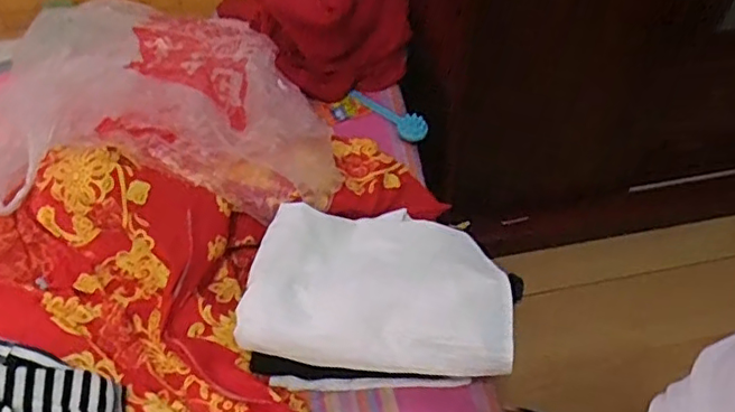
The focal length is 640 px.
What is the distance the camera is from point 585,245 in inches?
63.51

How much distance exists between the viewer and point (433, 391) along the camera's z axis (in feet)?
2.987

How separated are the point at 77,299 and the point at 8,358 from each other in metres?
0.124

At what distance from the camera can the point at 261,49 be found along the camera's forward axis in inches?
38.37

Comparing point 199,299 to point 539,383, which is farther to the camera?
point 539,383

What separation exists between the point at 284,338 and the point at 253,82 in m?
0.383

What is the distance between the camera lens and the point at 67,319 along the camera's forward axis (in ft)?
2.821

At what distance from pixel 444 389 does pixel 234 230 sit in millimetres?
406

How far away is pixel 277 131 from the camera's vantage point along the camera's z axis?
3.254ft

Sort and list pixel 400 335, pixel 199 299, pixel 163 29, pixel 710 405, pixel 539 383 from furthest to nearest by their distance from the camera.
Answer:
pixel 539 383
pixel 163 29
pixel 199 299
pixel 400 335
pixel 710 405

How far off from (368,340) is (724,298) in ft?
3.581

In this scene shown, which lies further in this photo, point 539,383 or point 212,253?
point 539,383

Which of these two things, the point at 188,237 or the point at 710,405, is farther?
the point at 188,237

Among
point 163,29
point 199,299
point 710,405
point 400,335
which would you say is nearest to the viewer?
point 710,405

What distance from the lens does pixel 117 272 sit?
919 mm

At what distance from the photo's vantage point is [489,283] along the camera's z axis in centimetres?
86.3

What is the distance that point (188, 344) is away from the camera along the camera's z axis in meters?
0.906

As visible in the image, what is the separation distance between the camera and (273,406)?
0.860m

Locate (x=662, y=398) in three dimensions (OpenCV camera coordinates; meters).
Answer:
(0.186, 0.121, 0.404)

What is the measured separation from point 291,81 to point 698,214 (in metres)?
1.148

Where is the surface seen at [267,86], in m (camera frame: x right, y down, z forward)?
(-0.151, -0.180, 0.968)

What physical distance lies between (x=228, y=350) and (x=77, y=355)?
0.201 m

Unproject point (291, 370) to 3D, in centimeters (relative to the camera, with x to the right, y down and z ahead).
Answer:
(-10.9, 23.6, 92.3)
